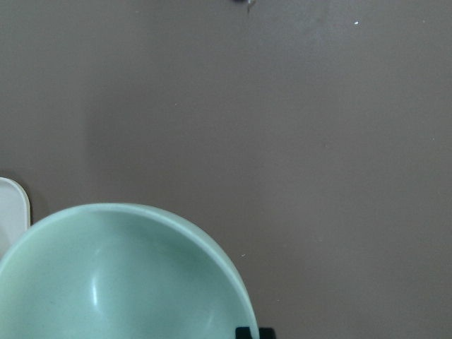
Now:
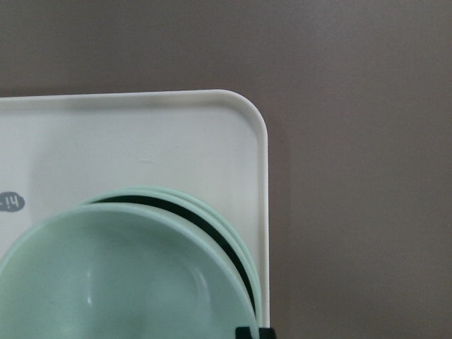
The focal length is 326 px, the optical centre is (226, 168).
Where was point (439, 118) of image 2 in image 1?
[134, 194]
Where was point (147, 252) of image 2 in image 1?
out of view
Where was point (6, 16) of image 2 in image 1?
out of view
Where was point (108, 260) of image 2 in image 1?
out of view
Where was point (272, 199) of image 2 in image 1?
hidden
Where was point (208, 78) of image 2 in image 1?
[1, 167]
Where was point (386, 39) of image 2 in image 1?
[101, 145]
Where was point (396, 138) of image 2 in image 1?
hidden
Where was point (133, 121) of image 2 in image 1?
out of view
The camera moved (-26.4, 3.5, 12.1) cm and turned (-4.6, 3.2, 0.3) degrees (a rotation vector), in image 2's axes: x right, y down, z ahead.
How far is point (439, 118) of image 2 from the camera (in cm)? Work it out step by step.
Match in image 1: (134, 194)
Lens distortion: small
Corrected for the turn = (134, 194) rotated by (4.6, -3.2, -0.3) degrees = (114, 169)
Shift in x = 114 − 439 = -325 px
Pixels from centre = 114 − 226 = -112 px
Depth = (focal length × move right − pixels from centre × move ahead) / shift = (326 × (-26.4) − (-112) × 12.1) / (-325) = (-8606.4 − (-1355.2)) / (-325) = -7251.2 / (-325) = 22.3 cm
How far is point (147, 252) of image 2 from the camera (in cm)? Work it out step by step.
Match in image 1: out of view, so can't triangulate
Estimated depth ≈ 19.8 cm
